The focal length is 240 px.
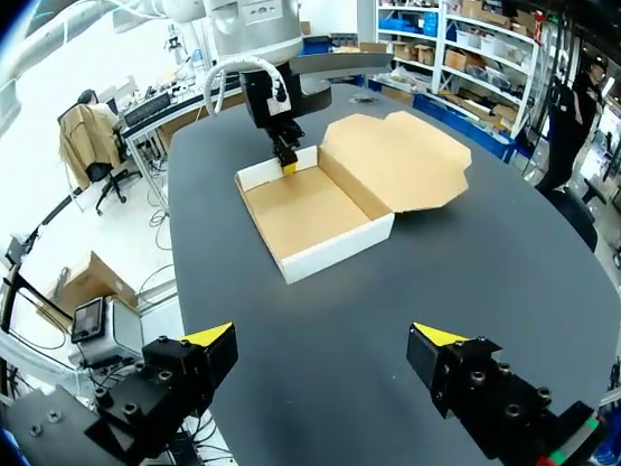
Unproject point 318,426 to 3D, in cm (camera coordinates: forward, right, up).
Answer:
(15.6, 0.4, -16.9)

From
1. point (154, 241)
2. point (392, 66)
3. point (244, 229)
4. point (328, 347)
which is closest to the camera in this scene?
point (328, 347)

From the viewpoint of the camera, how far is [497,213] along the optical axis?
1.002 feet

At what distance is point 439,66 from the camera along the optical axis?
196.3cm

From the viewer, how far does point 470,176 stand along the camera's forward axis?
374 mm

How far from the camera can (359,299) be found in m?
0.24

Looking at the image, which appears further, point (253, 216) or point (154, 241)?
point (154, 241)

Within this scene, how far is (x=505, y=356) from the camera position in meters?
0.17

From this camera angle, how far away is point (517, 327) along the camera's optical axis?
0.18 m

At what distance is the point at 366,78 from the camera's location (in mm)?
2217

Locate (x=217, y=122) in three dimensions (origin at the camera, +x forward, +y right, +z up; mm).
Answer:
(632, -289, 341)

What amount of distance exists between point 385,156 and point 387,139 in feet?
0.16

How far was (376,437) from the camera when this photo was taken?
14.2 centimetres

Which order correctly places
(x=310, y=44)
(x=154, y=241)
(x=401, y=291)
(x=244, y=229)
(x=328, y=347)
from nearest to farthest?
1. (x=328, y=347)
2. (x=401, y=291)
3. (x=244, y=229)
4. (x=154, y=241)
5. (x=310, y=44)

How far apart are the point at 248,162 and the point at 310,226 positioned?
217mm

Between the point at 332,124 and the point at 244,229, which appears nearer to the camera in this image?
the point at 244,229

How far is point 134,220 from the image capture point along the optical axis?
156.8cm

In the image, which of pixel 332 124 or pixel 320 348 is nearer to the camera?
pixel 320 348

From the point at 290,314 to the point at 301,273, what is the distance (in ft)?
0.15

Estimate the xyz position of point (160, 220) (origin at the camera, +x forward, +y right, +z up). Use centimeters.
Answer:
(151.1, -112.6, 11.1)

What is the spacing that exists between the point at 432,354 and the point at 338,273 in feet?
0.60

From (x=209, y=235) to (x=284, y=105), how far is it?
202 mm

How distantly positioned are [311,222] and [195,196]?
226 mm
